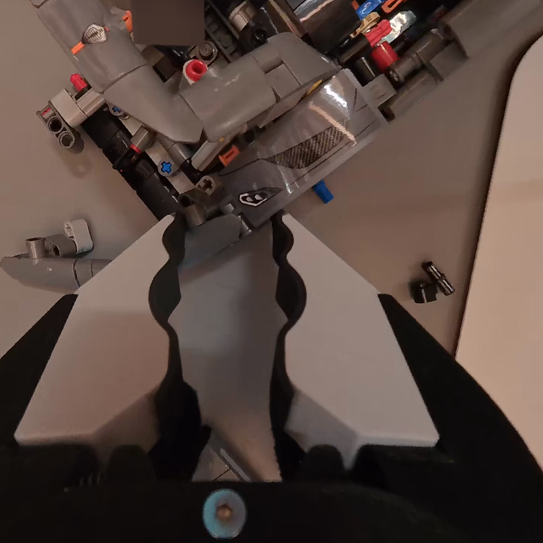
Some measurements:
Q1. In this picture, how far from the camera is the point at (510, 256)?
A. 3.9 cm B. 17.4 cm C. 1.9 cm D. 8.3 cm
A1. B.

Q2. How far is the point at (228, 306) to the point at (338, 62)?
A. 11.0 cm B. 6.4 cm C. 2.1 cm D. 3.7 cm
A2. A.

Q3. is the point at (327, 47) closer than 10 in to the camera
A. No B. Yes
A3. B.

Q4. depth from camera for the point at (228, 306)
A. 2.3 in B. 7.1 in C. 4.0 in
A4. B.

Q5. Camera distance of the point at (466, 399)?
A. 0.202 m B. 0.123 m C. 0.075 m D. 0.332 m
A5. C.

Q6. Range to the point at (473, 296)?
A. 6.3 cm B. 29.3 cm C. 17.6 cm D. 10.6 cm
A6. C.

